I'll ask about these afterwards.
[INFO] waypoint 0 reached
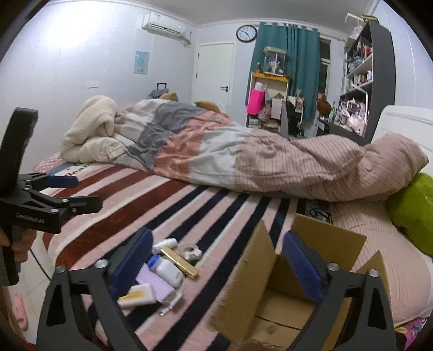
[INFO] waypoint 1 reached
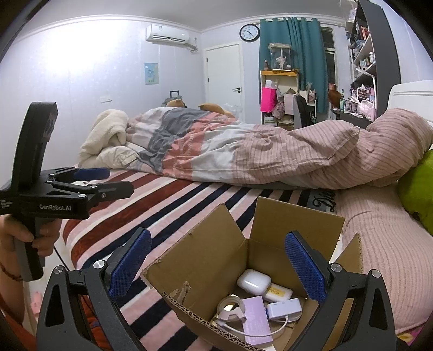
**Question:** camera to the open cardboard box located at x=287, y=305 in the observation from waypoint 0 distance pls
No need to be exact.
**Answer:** 9 inches

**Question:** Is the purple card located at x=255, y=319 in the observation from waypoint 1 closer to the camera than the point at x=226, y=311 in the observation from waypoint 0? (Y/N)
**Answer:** N

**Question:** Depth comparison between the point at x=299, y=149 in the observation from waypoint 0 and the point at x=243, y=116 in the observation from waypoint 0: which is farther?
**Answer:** The point at x=243, y=116 in the observation from waypoint 0

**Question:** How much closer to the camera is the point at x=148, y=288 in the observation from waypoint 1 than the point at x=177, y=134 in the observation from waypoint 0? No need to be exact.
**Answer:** 15 inches

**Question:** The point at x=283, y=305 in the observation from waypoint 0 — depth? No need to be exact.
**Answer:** 9 inches

